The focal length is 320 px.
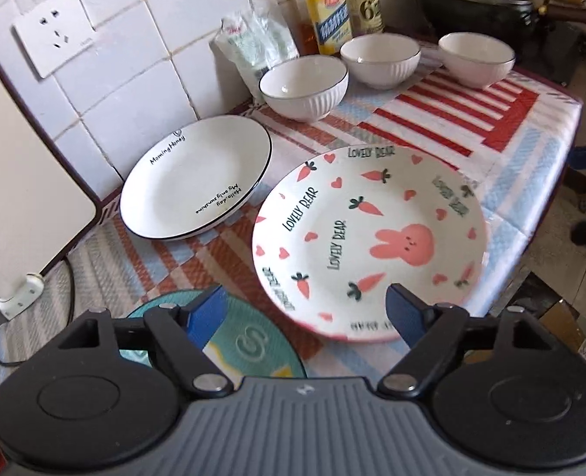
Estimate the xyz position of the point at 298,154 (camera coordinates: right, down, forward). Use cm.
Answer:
(0.7, -9.8, 37.4)

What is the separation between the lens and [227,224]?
0.337 metres

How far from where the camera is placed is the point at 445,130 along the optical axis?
13.60 inches

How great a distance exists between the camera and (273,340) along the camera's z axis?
22.8 cm

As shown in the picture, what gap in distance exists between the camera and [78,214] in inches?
14.25

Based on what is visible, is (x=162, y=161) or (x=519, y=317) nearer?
(x=519, y=317)

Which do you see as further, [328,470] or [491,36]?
[491,36]

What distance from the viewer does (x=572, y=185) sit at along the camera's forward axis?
41.52 inches

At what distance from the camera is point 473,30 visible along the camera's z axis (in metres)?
0.446

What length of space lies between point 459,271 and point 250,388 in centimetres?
21.9

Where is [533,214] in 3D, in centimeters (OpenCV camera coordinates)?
(23.9, -1.9, 25.7)

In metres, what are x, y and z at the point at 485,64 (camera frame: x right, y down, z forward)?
(0.252, -0.223, 0.324)

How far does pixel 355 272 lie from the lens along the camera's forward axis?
0.867 ft

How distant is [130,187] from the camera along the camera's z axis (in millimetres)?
373

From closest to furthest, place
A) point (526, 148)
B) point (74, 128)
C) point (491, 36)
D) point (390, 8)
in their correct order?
point (526, 148) → point (74, 128) → point (491, 36) → point (390, 8)

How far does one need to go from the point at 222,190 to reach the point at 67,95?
246 millimetres

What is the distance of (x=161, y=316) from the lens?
95mm

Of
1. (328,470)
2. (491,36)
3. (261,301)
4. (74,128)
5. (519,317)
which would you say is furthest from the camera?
(491,36)

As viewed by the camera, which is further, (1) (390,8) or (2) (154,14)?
(1) (390,8)

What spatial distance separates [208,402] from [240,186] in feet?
1.035

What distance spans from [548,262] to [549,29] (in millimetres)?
831

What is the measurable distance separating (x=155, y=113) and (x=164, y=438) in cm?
45.6

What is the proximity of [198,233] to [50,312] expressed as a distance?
0.243 meters
